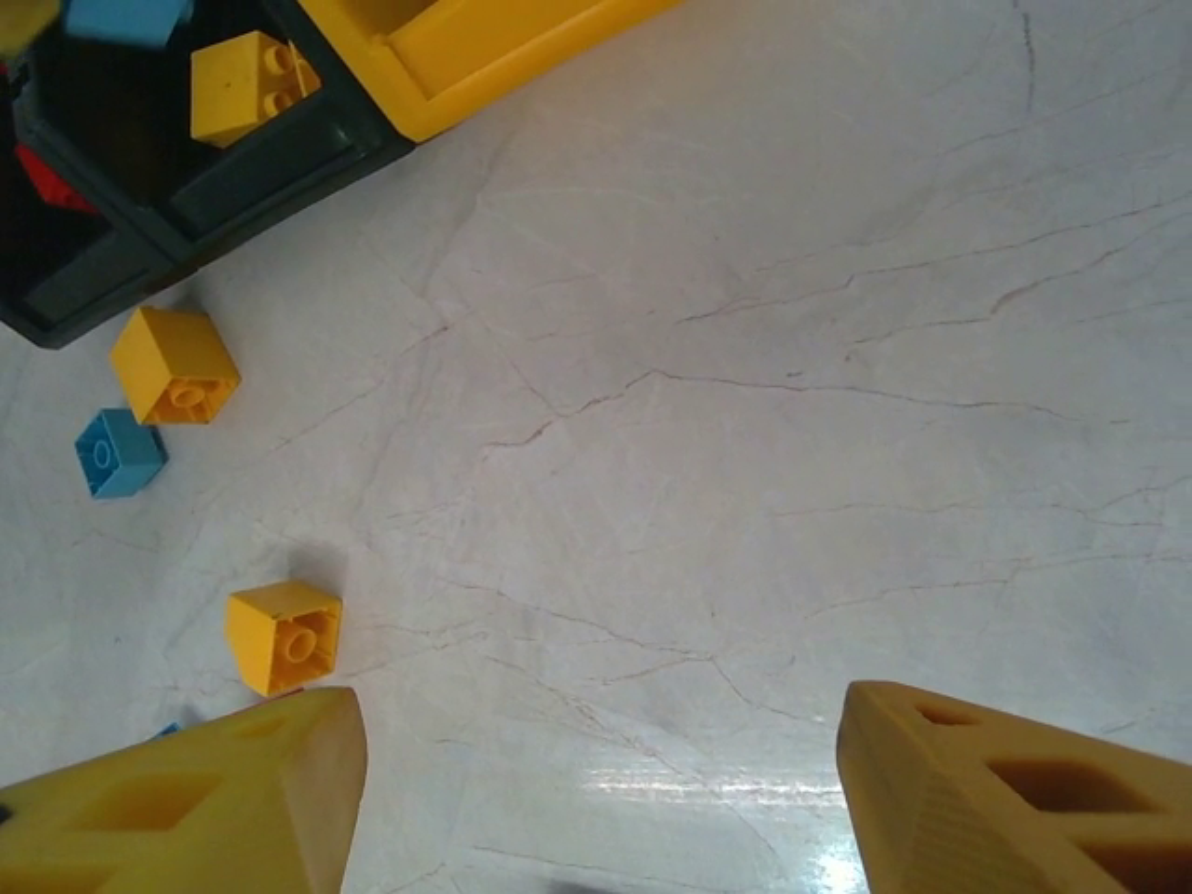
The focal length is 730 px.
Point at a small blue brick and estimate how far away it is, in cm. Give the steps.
Pixel: (121, 455)
Endpoints: (88, 426), (145, 483)
Span in pixels = √((145 - 88)² + (483 - 426)²) = 81 px
Real span ≈ 3.9 cm
Distance from the camera = focal length × real span / span in pixels = 730 × 3.9 / 81 = 35.1 cm
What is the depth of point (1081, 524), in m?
0.167
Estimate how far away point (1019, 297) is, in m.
0.171
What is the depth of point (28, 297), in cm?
32.5
